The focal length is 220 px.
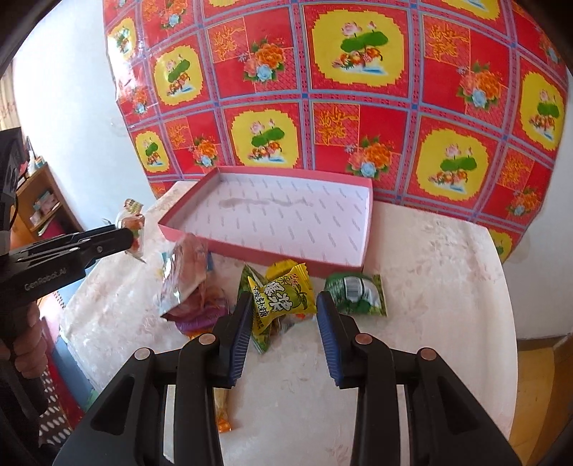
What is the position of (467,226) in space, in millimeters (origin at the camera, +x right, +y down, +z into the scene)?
(285, -22, 261)

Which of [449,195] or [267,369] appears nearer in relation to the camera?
[267,369]

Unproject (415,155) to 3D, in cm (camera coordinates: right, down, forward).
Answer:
(17.9, -11.8, 25.2)

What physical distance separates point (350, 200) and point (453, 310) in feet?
0.702

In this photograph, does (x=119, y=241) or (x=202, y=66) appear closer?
(x=119, y=241)

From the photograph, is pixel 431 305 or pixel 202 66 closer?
pixel 431 305

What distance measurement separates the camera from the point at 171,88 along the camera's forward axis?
0.284 metres

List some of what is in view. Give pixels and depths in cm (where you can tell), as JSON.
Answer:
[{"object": "wooden shelf", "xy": [39, 201]}, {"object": "orange packet", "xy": [222, 419], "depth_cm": 13.0}, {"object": "green bag", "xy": [355, 294], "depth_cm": 17.7}, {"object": "pink tray", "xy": [251, 249], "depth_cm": 23.2}, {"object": "yellow candy packet", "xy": [283, 298], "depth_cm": 11.6}]

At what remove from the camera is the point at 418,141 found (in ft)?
0.773

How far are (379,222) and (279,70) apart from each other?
252 millimetres

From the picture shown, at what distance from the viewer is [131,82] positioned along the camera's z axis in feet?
0.917

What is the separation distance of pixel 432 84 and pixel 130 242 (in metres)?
0.368

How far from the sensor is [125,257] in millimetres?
278

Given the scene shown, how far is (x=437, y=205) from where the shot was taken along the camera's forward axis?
0.289m

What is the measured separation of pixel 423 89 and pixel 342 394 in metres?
0.338

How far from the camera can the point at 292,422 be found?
0.131 m

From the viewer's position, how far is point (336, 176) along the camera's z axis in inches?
12.71

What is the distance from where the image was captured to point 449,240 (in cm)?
24.2
